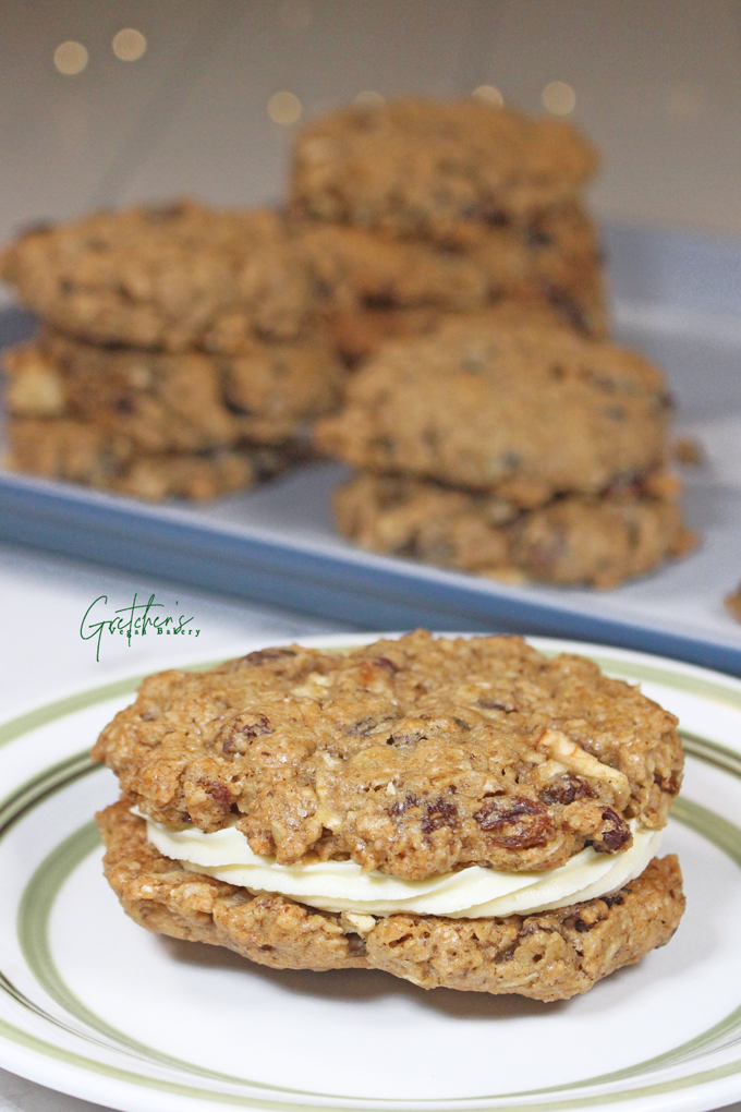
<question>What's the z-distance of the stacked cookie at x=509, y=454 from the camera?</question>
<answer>49.3 cm.</answer>
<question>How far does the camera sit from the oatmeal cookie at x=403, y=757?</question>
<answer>30.6 cm.</answer>
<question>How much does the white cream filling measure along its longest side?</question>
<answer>6.7 cm.</answer>
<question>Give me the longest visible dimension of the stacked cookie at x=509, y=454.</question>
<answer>8.3 cm.</answer>
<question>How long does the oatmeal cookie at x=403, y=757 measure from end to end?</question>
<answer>8.3 cm.</answer>
